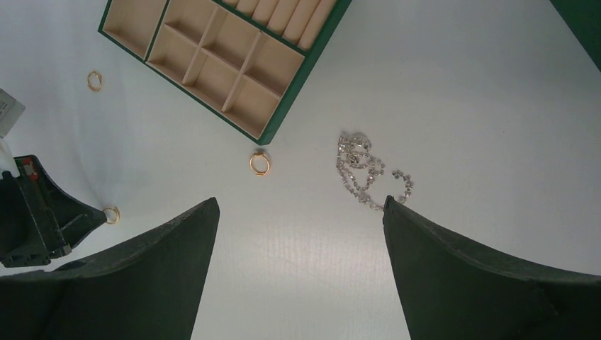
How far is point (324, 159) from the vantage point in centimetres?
28.2

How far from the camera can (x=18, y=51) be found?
15.05 inches

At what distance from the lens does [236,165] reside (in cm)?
31.2

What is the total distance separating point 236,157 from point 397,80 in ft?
0.55

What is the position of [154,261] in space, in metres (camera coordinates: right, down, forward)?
(-0.041, 0.025, 0.084)

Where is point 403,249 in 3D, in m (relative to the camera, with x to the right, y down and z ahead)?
(0.039, 0.031, 0.119)

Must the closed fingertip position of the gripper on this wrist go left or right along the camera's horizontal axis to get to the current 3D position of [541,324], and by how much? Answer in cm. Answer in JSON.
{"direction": "right", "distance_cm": 4.5}

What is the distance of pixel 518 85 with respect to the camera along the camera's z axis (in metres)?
0.23

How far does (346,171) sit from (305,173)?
1.54 inches

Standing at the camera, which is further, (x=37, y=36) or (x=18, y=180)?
(x=37, y=36)

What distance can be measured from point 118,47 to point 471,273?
39.3 centimetres

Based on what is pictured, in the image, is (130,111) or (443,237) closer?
(443,237)

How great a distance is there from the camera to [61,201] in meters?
0.31

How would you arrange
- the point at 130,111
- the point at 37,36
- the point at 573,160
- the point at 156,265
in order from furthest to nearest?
the point at 37,36 > the point at 130,111 > the point at 573,160 > the point at 156,265

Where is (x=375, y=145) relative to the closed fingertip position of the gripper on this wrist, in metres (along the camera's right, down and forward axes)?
(0.065, -0.038, 0.117)

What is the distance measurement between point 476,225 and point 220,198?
9.55 inches

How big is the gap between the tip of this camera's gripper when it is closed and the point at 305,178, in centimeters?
14.2

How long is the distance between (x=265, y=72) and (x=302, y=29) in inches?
2.00

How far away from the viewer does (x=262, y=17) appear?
0.26m

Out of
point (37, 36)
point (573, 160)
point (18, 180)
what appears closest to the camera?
point (573, 160)

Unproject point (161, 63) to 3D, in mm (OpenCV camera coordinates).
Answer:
(-141, -107, 304)

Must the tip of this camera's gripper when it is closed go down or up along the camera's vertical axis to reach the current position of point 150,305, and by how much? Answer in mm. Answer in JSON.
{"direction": "down", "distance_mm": 20}

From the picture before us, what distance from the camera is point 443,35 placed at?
0.24 m

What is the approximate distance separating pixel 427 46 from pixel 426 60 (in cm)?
1.1

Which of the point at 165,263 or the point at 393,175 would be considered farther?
the point at 393,175

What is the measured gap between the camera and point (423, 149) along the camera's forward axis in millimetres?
255
